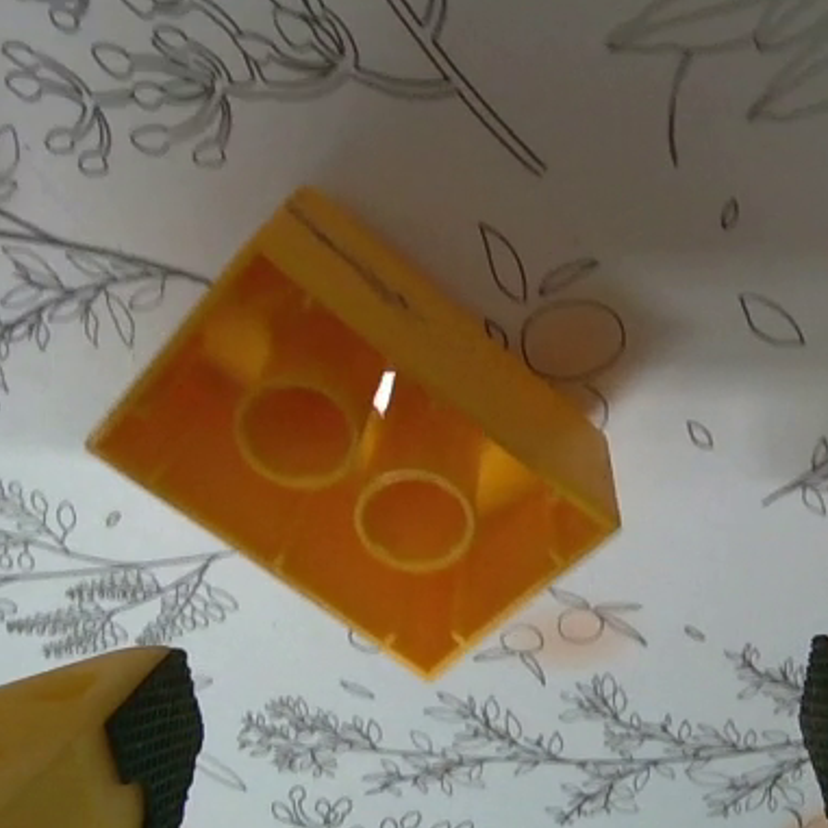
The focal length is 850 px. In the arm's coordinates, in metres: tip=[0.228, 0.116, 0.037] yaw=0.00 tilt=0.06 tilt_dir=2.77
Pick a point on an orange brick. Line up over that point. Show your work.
Orange brick: pixel (357, 522)
Where the gripper would land: (500, 655)
Gap right in the image ≈ -0.016 m
Gap up in the image ≈ 0.017 m
Image right, in the arm's axes = (cos(yaw), sin(yaw)) = (cos(0.00), sin(0.00)) = (1.000, 0.000)
Image up, in the arm's axes = (-sin(yaw), cos(yaw)) = (0.000, 1.000)
Move = gap right · image right + gap up · image up = -0.016 · (1.000, 0.000) + 0.017 · (0.000, 1.000) = (-0.016, 0.017) m
Goal = tip + move = (0.228, 0.116) + (-0.016, 0.017) = (0.212, 0.133) m
Distance to move = √((-0.016)² + 0.017²) = 0.023 m
Lined up before the move (within 0.02 m)? 0.023 ≥ 0.02, so no
